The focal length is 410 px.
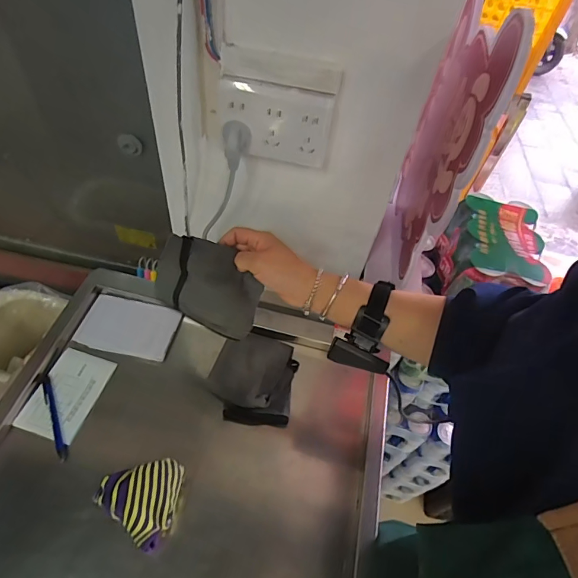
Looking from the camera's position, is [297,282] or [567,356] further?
[297,282]

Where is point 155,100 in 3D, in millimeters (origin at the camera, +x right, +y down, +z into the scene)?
(-171, -241, 524)

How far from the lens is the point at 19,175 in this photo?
4.598 ft

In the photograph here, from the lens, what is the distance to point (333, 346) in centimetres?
48.5

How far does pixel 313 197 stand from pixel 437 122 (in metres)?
0.21

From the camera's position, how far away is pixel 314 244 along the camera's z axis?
674 mm

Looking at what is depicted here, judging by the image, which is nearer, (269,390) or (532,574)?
(532,574)

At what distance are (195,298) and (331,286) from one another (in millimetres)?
183

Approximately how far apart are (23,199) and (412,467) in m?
1.51

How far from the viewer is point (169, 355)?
2.213 ft

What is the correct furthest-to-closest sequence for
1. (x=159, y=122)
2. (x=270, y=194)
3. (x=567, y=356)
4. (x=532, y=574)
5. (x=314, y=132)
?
(x=270, y=194) → (x=159, y=122) → (x=314, y=132) → (x=567, y=356) → (x=532, y=574)

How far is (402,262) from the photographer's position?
1.991ft

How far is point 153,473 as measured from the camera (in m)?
0.52

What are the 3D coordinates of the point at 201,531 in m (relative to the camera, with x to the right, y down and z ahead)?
(-0.113, 0.313, 0.528)

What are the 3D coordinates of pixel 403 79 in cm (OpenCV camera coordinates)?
(12.9, -23.7, 46.1)

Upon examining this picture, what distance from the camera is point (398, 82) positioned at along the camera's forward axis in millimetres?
467

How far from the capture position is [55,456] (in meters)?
0.57

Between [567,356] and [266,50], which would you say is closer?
[567,356]

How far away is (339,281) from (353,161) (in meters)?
0.22

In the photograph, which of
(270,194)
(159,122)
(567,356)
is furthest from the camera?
(270,194)

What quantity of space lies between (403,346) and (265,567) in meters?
0.34

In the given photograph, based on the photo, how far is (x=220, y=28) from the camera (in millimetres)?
432

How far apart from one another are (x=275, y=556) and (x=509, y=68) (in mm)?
602
